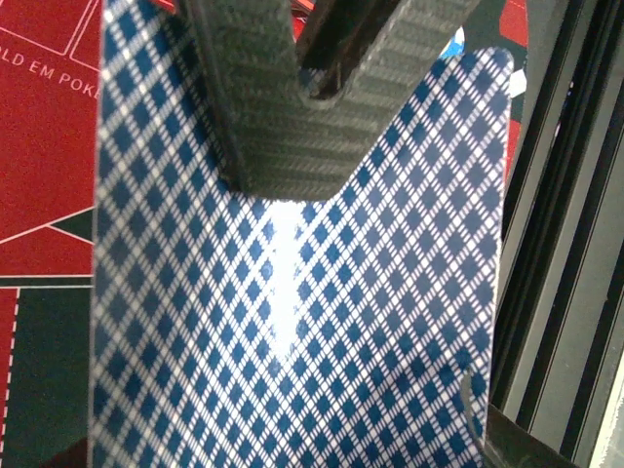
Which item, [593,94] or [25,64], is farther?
[593,94]

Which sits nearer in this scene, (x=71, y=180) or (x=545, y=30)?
(x=71, y=180)

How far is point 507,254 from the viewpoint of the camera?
21.0 centimetres

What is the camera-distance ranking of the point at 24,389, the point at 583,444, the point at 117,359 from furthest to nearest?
the point at 583,444 → the point at 24,389 → the point at 117,359

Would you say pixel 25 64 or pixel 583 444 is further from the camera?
pixel 583 444

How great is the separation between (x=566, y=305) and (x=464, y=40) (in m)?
0.156

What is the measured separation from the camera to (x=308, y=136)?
0.052 metres

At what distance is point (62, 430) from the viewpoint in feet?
0.568

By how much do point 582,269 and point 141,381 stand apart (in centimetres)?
23.8

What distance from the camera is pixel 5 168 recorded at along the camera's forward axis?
0.573 ft

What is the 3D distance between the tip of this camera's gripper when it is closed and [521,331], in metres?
0.161

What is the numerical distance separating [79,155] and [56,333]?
84mm

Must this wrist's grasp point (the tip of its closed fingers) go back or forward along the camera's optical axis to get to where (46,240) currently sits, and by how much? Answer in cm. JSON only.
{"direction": "forward", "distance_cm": 8.0}

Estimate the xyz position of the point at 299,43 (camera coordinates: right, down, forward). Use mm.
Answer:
(-2, -34, 67)

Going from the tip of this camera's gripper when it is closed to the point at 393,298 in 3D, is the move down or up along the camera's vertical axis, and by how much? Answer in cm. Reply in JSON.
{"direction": "up", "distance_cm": 2.4}

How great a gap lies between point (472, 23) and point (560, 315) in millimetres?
168

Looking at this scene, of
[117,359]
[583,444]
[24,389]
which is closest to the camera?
[117,359]

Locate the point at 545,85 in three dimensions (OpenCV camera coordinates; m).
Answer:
(0.132, -0.086, 0.215)

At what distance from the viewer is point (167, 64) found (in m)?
0.046

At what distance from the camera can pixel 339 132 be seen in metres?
0.053

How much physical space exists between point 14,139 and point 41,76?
32 mm

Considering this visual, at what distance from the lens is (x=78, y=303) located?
0.176 meters

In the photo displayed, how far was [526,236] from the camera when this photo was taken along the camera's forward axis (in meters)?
0.213

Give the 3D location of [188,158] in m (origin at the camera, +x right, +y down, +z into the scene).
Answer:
(-0.016, -0.010, 0.050)

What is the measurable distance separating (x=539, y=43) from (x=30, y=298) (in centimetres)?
29.5

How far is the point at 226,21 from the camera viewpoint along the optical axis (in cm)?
4.1

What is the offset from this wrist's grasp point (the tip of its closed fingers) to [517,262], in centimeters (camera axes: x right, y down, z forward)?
(11.3, -1.9, 11.6)
